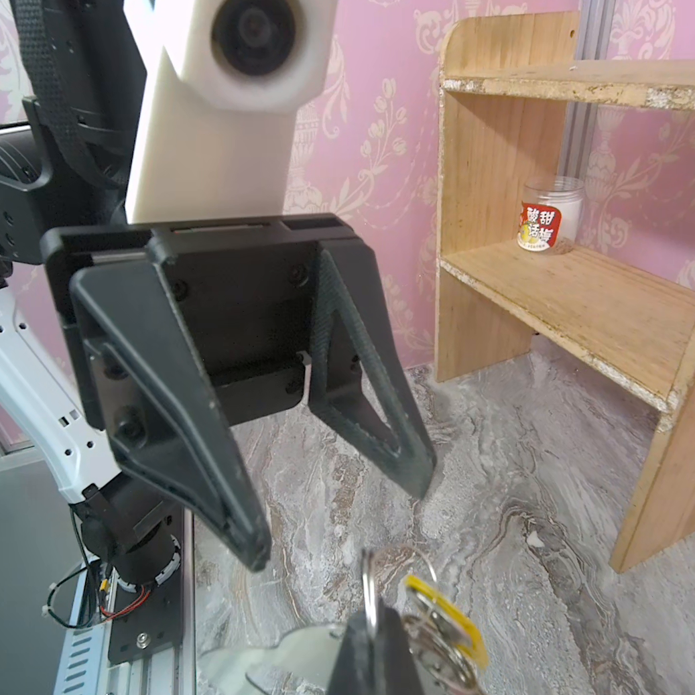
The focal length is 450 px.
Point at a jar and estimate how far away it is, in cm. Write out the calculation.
Pixel: (549, 193)
Edges: (521, 211), (580, 217)
Size in the image = sqrt((580 - 521)^2 + (217 - 211)^2) = 59 px
Physical size ≈ 8.1 cm
Depth = focal length * physical size / size in the image = 450 * 8.1 / 59 = 61.8 cm
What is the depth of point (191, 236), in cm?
13.9
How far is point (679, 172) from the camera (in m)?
0.64
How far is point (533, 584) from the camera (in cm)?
49.2
